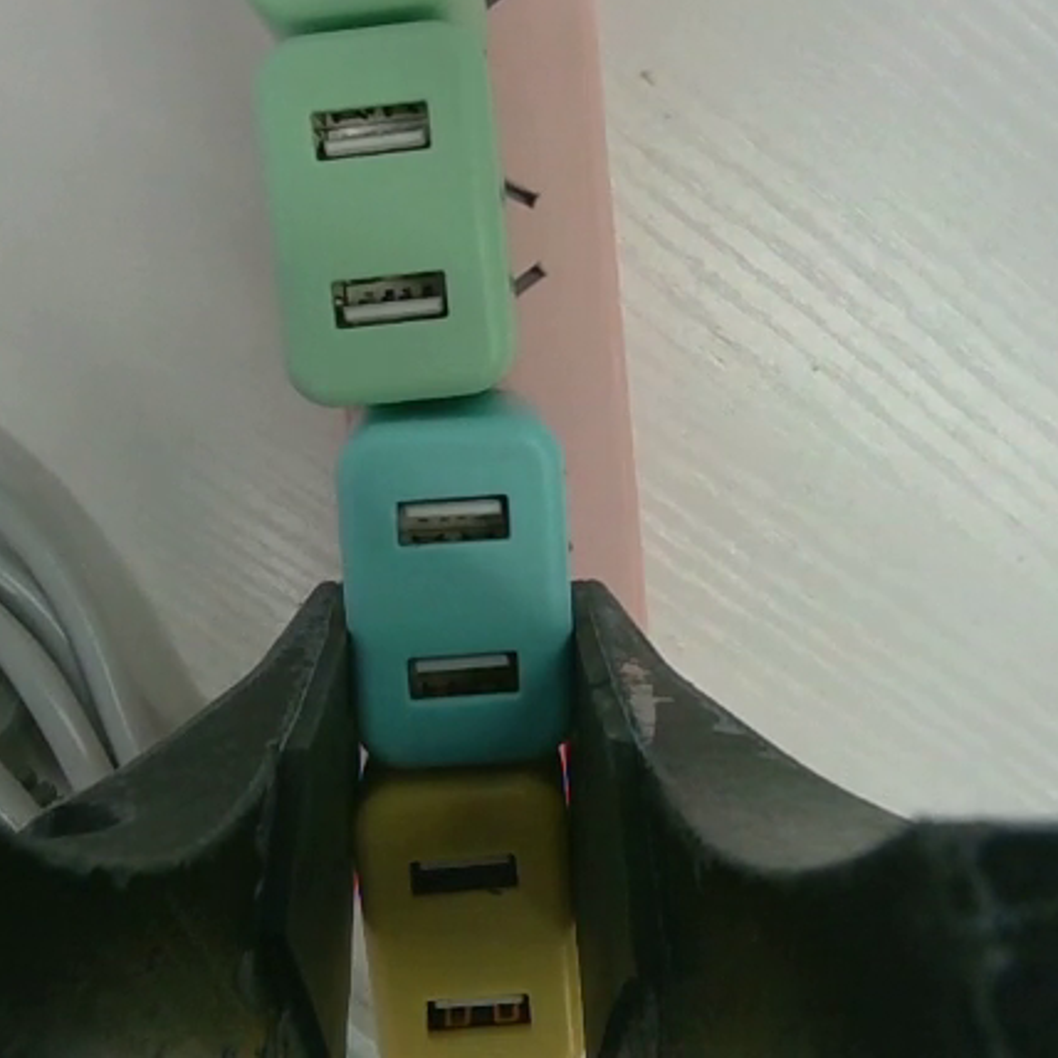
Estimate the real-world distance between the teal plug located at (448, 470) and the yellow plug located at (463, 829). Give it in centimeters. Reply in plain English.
A straight line from the teal plug located at (448, 470) to the yellow plug located at (463, 829) would be 4.0 centimetres long.
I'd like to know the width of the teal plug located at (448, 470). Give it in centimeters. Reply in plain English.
The real width of the teal plug located at (448, 470) is roughly 2.4 centimetres.
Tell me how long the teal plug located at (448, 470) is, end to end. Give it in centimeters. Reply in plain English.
End to end, the teal plug located at (448, 470) spans about 4.0 centimetres.
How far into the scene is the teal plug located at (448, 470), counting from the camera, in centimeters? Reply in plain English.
Seen from the camera, the teal plug located at (448, 470) lies at a depth of 11.6 centimetres.
